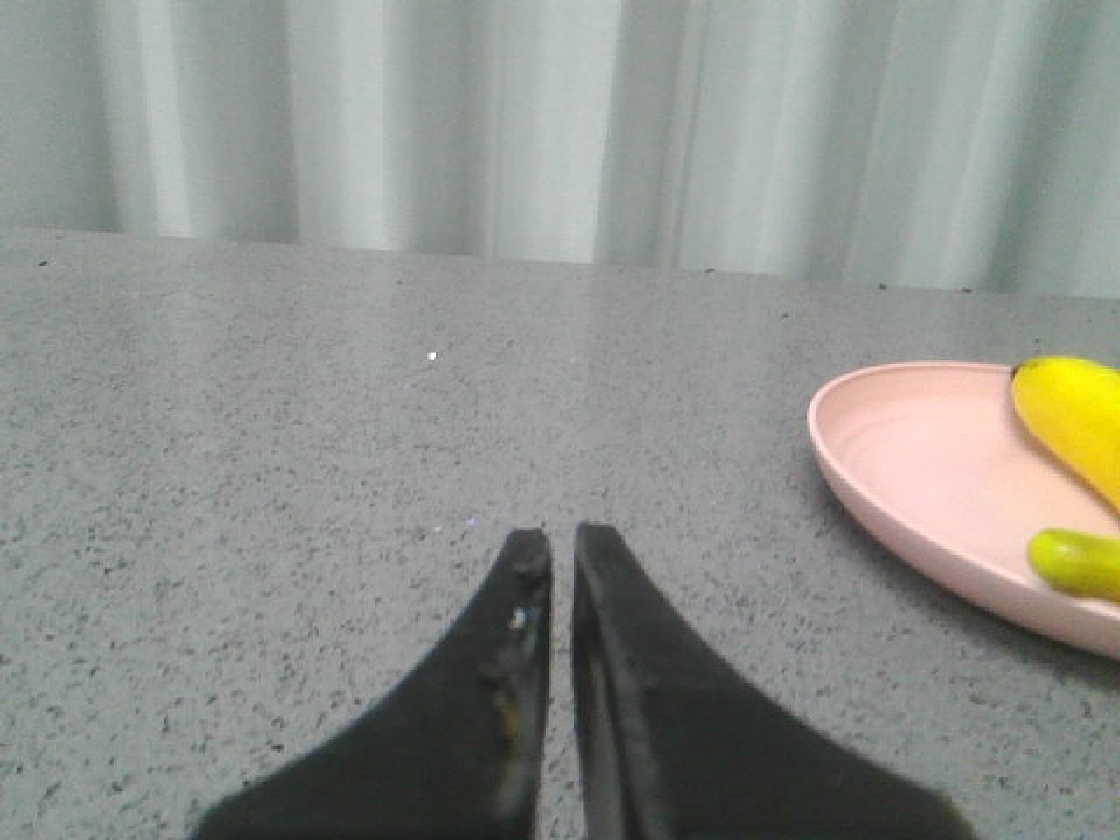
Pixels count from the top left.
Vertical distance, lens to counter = 16.1cm.
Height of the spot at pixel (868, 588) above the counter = 0.0cm.
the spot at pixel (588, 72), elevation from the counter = 13.8cm.
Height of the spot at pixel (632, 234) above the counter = 2.7cm.
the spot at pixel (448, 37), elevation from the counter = 15.2cm.
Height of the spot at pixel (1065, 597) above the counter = 3.0cm.
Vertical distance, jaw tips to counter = 8.7cm.
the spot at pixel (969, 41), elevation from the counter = 17.5cm.
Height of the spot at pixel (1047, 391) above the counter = 3.6cm.
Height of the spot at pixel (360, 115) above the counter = 9.7cm.
